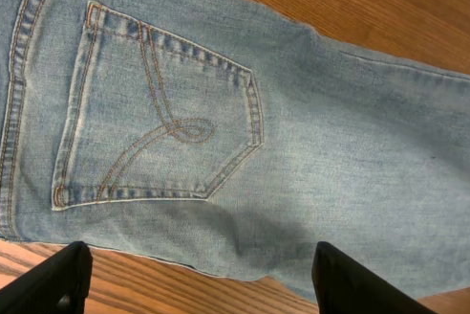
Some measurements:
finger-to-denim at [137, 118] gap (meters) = 0.167
